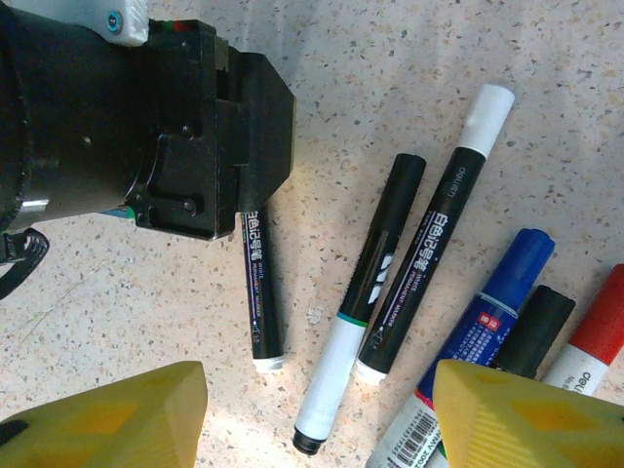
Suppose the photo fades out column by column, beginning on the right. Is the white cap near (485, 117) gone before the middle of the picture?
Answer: yes
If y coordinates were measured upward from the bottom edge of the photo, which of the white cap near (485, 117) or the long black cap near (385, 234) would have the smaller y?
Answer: the long black cap
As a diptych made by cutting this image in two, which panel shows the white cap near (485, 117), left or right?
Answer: right
